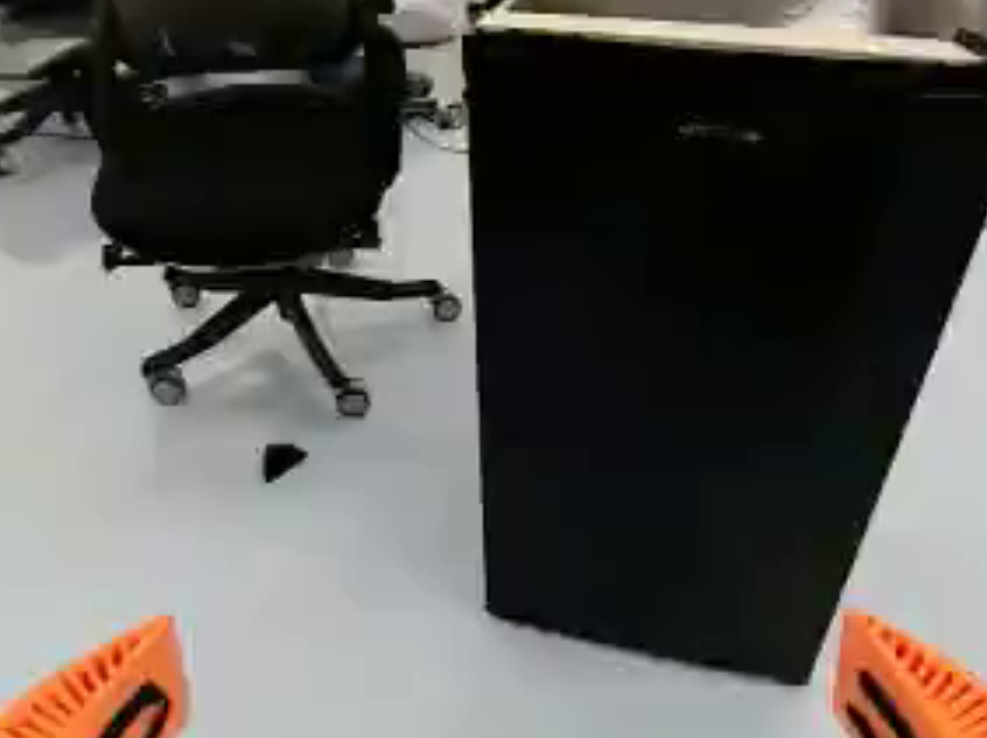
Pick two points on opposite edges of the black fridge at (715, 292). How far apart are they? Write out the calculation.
True span ≈ 44.9 cm
Edges: (474, 240), (939, 341)
Span in pixels = √((939 − 474)² + (341 − 240)²) = 476 px
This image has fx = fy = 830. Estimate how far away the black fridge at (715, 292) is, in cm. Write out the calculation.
Depth = focal length × true span / span in pixels = 830 × 44.9 / 476 = 78.3 cm
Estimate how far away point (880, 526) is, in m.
1.338
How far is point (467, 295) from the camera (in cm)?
190.5
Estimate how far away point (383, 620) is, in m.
1.209
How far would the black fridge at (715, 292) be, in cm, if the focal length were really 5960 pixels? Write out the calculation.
Depth = focal length × true span / span in pixels = 5960 × 44.9 / 476 = 562.2 cm
